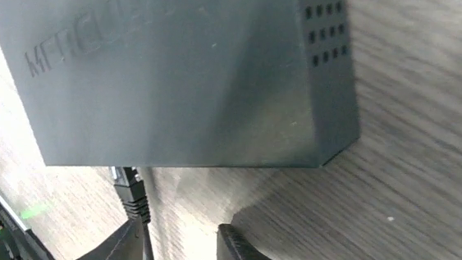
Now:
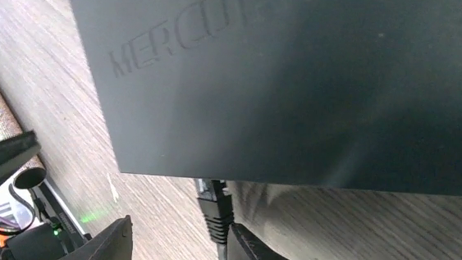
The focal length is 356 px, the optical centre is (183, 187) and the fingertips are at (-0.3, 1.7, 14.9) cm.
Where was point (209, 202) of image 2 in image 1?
[123, 188]
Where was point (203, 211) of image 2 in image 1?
[120, 196]
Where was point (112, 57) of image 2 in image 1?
[27, 58]
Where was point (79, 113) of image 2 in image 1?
[9, 111]
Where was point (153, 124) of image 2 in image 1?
[68, 119]
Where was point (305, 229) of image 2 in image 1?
[205, 206]
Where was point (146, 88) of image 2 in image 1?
[59, 87]
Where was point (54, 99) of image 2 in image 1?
out of view
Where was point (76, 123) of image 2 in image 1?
[8, 120]
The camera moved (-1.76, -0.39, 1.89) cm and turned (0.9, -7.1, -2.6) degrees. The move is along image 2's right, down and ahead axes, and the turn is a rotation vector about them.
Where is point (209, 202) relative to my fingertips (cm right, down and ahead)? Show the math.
In image 1: (123, 188)
Lens distortion: small
Without the rotation = (123, 188) rotated by (-0.9, 7.1, 2.6) degrees = (168, 192)
Parallax in x = 168 - 209 = -41 px
Pixels from centre = 168 - 183 = -15 px
Depth = (focal length · move right - pixels from centre · move ahead) / parallax = (356 · (-1.76) - (-15) · 1.89) / (-41) = (-626.56 - (-28.35)) / (-41) = -598.21 / (-41) = 14.6 cm
Right of the camera = (x - centre x) · depth / focal length = (209 - 183) · 14.6 / 356 = 1.1 cm
Down from the camera = (y - centre y) · depth / focal length = (202 - 187) · 14.6 / 356 = 0.6 cm
Offset = (right, down, depth) - fingertips = (1.1, 0.6, 14.6) - (-0.3, 1.7, 14.9) = (1.4, -1.1, -0.3) cm
Is that point where the fingertips would close? maybe
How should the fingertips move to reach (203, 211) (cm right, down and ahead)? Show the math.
In image 1: (120, 196)
Lens distortion: small
Without the rotation = (120, 196) rotated by (-0.9, 7.1, 2.6) degrees = (164, 200)
Parallax in x = 164 - 203 = -39 px
Pixels from centre = 164 - 183 = -19 px
Depth = (focal length · move right - pixels from centre · move ahead) / parallax = (356 · (-1.76) - (-19) · 1.89) / (-39) = (-626.56 - (-35.91)) / (-39) = -590.65 / (-39) = 15.1 cm
Right of the camera = (x - centre x) · depth / focal length = (203 - 183) · 15.1 / 356 = 0.8 cm
Down from the camera = (y - centre y) · depth / focal length = (211 - 187) · 15.1 / 356 = 1.0 cm
Offset = (right, down, depth) - fingertips = (0.8, 1.0, 15.1) - (-0.3, 1.7, 14.9) = (1.1, -0.7, 0.2) cm
Is that point where the fingertips would close? maybe
